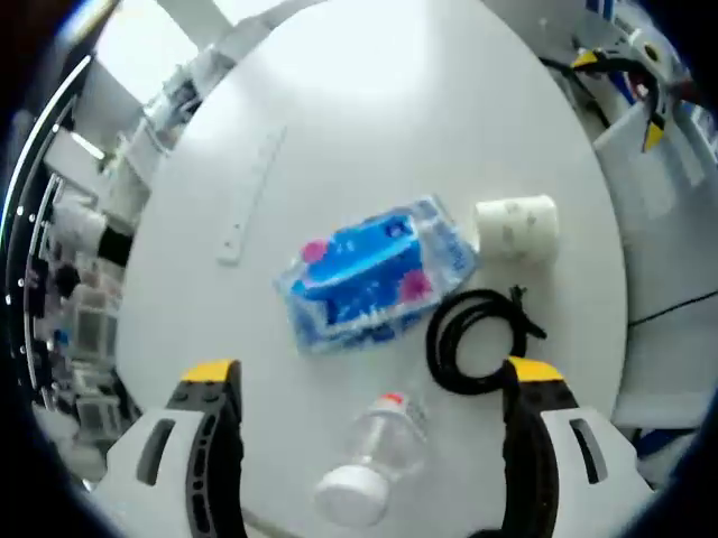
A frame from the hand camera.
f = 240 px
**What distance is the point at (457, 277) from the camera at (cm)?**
I'd say 23.2 cm.

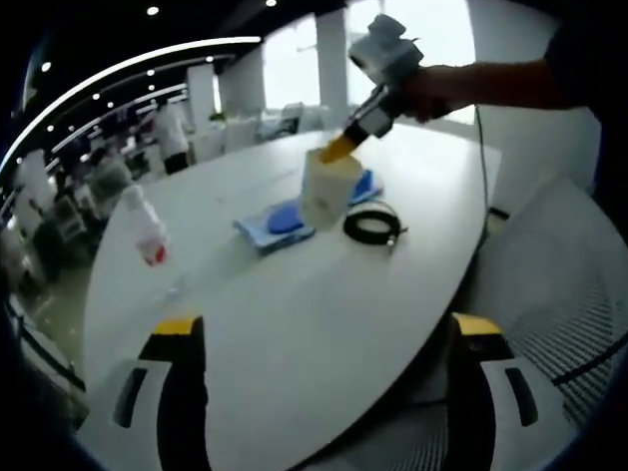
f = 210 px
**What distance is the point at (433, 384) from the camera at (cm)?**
I'd say 15.6 cm.

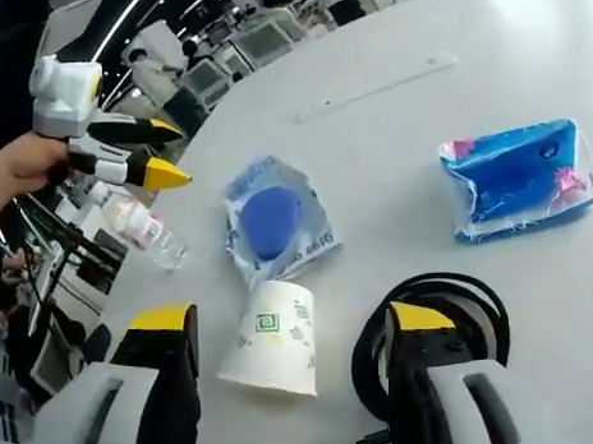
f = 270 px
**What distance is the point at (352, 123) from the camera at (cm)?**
I'd say 36.2 cm.

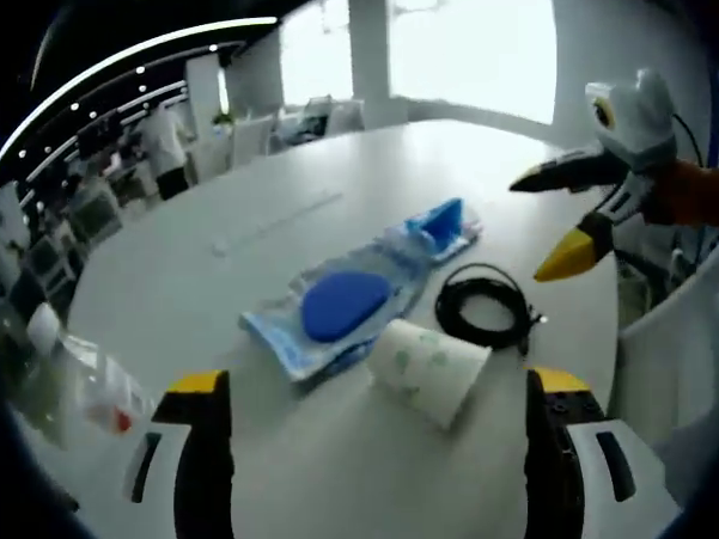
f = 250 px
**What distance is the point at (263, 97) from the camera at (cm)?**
I'd say 377.3 cm.

